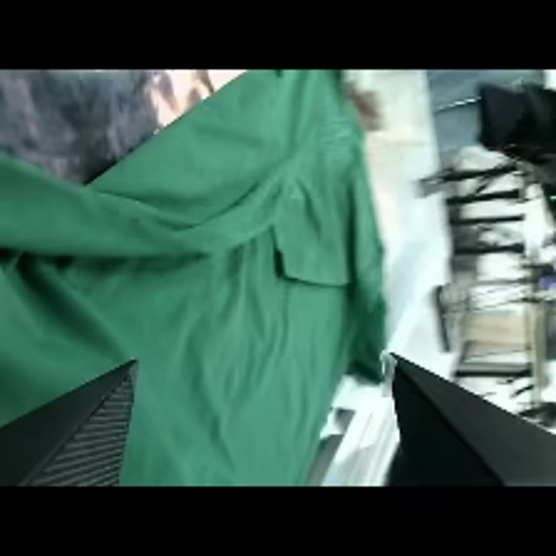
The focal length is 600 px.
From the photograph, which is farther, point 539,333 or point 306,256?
point 539,333

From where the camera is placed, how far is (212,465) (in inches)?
17.84

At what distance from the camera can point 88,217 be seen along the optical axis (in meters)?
0.350

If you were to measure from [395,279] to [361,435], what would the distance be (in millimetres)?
261

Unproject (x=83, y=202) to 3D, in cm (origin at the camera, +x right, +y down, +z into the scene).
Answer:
(-10.2, -5.0, 34.7)

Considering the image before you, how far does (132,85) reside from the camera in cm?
39.6

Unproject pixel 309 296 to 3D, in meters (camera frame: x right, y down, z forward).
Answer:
(0.052, 0.010, 0.626)

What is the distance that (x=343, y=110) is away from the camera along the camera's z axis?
2.333ft

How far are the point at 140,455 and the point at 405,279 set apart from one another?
0.656 metres

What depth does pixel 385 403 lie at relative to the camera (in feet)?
2.789

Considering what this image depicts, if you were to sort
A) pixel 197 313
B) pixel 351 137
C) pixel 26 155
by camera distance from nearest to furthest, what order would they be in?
pixel 26 155, pixel 197 313, pixel 351 137

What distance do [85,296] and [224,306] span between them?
153 millimetres

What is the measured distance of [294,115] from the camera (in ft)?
1.972

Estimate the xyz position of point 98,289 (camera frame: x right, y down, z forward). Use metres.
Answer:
(-0.098, 0.001, 0.363)

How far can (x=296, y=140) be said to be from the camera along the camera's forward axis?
60.3 cm

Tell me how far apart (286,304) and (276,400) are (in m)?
0.094

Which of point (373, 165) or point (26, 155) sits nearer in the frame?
point (26, 155)

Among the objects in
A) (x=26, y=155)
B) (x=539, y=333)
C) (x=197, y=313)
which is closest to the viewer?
(x=26, y=155)

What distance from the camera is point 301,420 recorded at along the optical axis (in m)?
0.599

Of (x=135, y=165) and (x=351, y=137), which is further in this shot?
(x=351, y=137)

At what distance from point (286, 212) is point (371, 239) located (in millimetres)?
189

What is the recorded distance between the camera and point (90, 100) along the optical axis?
0.363 m

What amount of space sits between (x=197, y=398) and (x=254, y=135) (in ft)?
0.777
